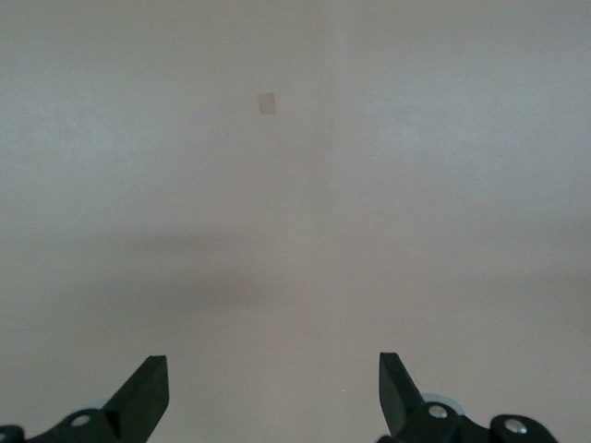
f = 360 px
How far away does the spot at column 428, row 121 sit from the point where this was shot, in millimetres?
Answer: 516 millimetres
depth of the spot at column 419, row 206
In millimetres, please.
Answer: 536 millimetres
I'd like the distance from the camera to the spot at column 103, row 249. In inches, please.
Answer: 22.1 inches
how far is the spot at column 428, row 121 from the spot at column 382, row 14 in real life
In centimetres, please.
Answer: 16.2 centimetres
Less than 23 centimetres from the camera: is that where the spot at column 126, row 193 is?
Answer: no
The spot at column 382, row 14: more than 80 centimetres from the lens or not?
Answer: no
